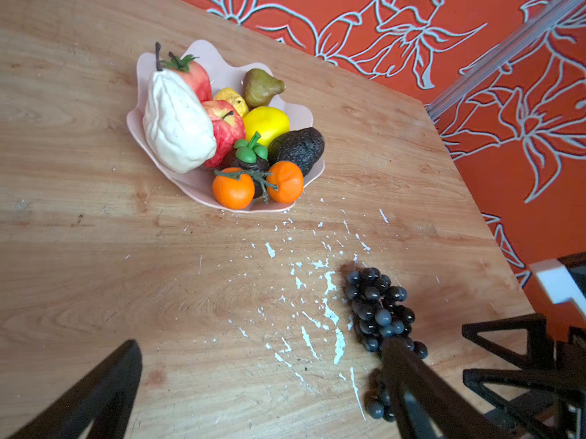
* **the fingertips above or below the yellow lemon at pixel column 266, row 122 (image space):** below
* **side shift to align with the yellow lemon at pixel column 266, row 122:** 11 millimetres right
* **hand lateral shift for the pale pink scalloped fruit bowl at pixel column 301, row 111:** 66 millimetres right
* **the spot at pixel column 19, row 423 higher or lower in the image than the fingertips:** lower
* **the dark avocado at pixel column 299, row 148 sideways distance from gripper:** 48 millimetres right
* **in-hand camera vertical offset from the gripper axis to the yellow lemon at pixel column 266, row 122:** 42 millimetres up
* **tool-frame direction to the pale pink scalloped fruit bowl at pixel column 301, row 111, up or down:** up
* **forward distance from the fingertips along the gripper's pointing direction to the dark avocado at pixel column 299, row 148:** 228 millimetres
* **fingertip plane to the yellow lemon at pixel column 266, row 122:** 274 millimetres
